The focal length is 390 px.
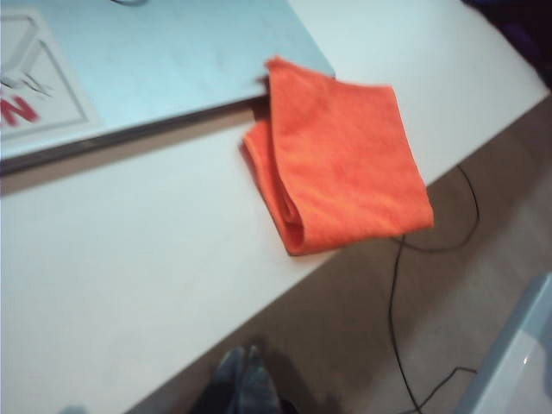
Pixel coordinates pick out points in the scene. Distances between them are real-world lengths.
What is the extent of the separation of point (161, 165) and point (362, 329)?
1073 millimetres

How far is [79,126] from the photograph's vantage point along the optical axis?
0.226 meters

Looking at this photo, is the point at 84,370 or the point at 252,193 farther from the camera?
the point at 252,193

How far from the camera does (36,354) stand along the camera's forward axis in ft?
0.608

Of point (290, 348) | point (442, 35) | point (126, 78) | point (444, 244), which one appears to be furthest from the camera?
point (444, 244)

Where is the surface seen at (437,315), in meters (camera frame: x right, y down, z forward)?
(0.542, 0.377, 1.381)

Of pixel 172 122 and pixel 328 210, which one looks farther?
pixel 328 210

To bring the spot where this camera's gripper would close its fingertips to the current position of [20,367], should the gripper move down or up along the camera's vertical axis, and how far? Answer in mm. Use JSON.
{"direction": "down", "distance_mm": 36}

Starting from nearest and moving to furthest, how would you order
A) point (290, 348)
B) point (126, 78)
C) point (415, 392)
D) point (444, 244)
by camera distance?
point (126, 78), point (290, 348), point (415, 392), point (444, 244)

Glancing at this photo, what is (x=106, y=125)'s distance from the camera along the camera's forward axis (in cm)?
23.5

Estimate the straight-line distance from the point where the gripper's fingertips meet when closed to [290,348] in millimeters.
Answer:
1032

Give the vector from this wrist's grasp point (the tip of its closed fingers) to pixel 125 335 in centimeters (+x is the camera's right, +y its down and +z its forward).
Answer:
(-7.4, 2.9, 11.3)

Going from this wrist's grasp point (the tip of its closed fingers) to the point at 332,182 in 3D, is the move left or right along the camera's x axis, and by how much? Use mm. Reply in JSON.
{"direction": "right", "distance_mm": 49}

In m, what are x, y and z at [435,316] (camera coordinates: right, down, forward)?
(0.533, 0.381, 1.374)

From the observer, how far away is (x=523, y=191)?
6.866 feet

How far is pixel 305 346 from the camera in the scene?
1090mm

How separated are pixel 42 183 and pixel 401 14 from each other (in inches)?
20.46

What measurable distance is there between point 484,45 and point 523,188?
1729 millimetres

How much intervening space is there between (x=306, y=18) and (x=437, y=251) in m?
1.298

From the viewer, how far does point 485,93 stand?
1.914 ft

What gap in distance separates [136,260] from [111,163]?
6.5 centimetres

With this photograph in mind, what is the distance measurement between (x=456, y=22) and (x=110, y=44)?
590 millimetres

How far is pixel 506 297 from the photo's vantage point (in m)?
1.627

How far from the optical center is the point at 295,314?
3.664ft

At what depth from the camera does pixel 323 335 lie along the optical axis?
1129 millimetres

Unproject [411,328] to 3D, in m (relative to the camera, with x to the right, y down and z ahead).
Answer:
(0.424, 0.397, 1.298)

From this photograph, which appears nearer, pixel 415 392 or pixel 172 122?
pixel 172 122
